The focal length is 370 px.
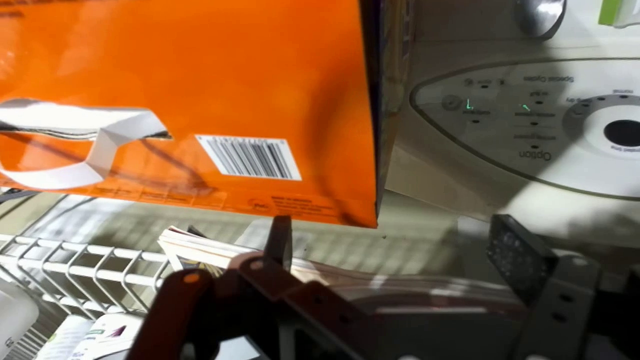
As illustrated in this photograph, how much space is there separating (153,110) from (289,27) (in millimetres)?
70

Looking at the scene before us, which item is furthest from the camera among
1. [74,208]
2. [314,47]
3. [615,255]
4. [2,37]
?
[74,208]

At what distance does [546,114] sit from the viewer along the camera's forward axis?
32.9 cm

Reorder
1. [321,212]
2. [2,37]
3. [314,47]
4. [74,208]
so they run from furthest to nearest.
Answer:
[74,208] > [321,212] > [2,37] > [314,47]

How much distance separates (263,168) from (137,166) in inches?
2.67

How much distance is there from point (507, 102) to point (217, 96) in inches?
11.99

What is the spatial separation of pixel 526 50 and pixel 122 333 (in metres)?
0.43

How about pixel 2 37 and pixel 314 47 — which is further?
pixel 2 37

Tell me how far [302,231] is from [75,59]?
628 millimetres

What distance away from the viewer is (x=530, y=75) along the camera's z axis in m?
0.35

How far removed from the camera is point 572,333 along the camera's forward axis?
7.9cm

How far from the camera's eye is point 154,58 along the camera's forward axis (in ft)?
0.38

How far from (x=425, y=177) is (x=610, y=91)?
0.577 ft

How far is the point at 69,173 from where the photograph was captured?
0.14m

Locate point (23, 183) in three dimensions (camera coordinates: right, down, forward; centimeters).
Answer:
(-12.1, 0.0, 14.8)

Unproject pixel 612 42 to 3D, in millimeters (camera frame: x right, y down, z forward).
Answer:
(271, -132, 345)

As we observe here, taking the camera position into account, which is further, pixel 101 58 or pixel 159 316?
pixel 101 58

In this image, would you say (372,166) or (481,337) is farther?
(372,166)

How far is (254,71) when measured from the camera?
11.1 centimetres

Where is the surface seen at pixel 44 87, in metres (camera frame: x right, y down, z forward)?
(-0.105, -0.036, 0.138)

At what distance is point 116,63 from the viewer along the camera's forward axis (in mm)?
120

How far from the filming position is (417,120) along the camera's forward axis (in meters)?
0.35

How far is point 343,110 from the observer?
0.12 m
